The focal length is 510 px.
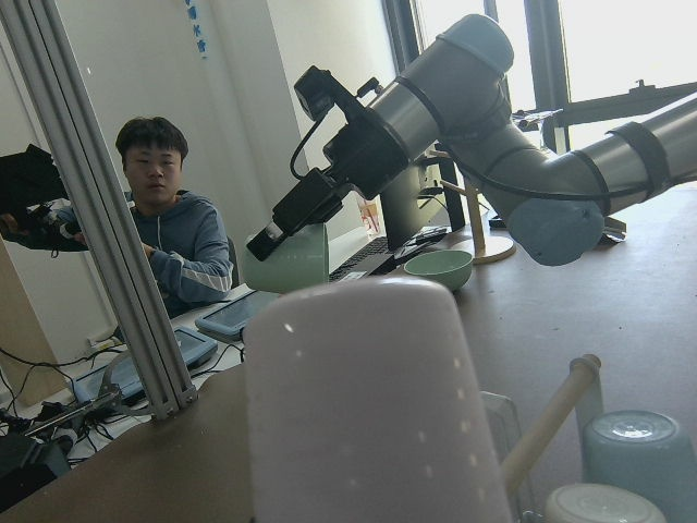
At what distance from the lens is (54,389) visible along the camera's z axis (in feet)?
3.882

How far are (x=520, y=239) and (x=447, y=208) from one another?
2.992ft

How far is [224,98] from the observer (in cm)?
270.2

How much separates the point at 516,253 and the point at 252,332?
41.13 inches

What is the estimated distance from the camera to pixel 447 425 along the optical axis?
0.358 ft

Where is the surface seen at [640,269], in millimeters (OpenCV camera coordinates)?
(509, 10, 878)

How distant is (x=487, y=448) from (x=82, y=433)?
1042 mm

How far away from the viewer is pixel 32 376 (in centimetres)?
114.4

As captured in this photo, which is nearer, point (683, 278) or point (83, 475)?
point (83, 475)

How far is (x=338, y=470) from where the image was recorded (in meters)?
0.105

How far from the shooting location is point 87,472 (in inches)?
26.33

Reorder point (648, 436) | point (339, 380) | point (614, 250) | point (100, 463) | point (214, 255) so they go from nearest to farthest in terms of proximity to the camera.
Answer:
point (339, 380), point (648, 436), point (100, 463), point (614, 250), point (214, 255)

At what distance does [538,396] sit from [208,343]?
802 millimetres

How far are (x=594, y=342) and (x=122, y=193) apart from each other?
2.223 ft

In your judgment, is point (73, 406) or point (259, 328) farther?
point (73, 406)

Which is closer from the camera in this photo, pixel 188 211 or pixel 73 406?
pixel 73 406

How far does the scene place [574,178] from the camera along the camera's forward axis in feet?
1.472

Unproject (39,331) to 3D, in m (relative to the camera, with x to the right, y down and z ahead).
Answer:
(-0.715, 0.158, 1.168)

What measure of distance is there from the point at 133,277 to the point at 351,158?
1.290 feet

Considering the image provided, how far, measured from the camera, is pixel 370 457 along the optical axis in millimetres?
105

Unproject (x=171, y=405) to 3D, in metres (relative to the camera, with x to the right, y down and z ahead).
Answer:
(-0.266, 0.214, 0.759)

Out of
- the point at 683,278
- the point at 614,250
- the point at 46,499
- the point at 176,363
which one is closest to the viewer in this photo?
the point at 46,499

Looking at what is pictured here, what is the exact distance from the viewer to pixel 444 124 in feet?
1.604
